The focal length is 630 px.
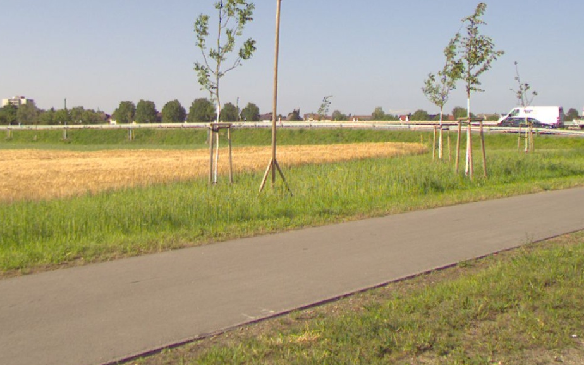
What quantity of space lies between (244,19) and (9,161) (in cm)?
1825

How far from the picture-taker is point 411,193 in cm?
1466

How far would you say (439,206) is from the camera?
42.4 ft

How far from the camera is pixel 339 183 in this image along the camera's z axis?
50.9ft

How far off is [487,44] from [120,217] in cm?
1257

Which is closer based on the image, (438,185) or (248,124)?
(438,185)

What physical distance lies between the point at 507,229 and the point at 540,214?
6.89 feet

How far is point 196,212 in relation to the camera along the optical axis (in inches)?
432

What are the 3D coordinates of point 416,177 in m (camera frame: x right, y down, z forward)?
(2.98, -0.15, 15.81)

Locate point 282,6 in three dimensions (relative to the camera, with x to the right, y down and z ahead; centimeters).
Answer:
(-22, -369, 1349)

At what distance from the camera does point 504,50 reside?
63.2 feet

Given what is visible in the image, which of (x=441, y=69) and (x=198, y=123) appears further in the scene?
(x=198, y=123)

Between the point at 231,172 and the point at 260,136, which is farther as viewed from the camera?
the point at 260,136

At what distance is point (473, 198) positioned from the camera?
1418cm

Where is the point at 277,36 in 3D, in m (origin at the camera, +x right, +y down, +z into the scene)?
(-0.31, -3.04, 13.50)

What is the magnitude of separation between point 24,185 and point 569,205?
1286 centimetres

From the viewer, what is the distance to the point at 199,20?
55.9 ft

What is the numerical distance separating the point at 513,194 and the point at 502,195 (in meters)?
0.62

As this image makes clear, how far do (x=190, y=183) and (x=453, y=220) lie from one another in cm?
833

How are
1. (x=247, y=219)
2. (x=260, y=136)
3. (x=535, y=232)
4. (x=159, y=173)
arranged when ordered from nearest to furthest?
(x=535, y=232), (x=247, y=219), (x=159, y=173), (x=260, y=136)

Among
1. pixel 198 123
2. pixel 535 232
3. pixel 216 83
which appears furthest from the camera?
pixel 198 123

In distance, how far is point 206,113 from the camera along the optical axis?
71.9m

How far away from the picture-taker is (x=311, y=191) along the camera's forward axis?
14426 millimetres
